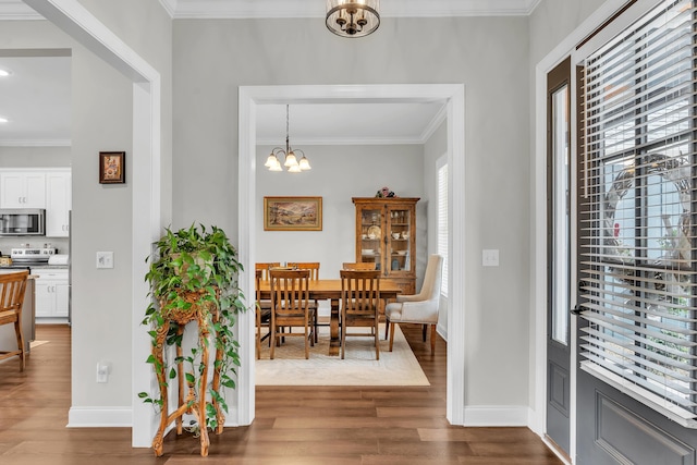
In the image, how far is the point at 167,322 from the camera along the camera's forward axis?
7.82 feet

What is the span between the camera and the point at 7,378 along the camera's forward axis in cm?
379

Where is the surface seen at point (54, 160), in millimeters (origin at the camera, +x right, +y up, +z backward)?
(-4681, 1146, -6609)

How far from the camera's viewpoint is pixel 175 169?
2.83m

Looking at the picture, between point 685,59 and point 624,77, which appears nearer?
point 685,59

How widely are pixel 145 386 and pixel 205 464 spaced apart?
58 cm

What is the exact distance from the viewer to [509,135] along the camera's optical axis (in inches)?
110

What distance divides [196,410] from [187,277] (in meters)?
0.83

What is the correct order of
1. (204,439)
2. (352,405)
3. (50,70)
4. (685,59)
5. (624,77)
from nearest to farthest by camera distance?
(685,59) < (624,77) < (204,439) < (352,405) < (50,70)

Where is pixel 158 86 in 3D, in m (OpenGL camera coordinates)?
(-1.19, 0.91, -2.60)

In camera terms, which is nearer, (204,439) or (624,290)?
(624,290)

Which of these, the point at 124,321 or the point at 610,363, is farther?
the point at 124,321

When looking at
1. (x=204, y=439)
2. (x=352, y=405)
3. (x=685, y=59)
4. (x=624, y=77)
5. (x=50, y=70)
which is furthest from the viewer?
(x=50, y=70)

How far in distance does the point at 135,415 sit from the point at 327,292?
2152 millimetres

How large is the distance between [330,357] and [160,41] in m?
3.22

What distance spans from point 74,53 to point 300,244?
4274mm

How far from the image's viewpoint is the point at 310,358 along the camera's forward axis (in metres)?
4.31

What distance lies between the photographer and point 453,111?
2.82m

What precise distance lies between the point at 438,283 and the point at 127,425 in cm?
325

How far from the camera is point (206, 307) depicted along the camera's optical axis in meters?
2.43

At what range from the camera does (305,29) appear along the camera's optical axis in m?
2.82

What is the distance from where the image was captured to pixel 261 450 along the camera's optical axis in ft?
8.13

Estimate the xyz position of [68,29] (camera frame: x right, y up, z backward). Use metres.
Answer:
(-1.27, 0.92, -1.87)
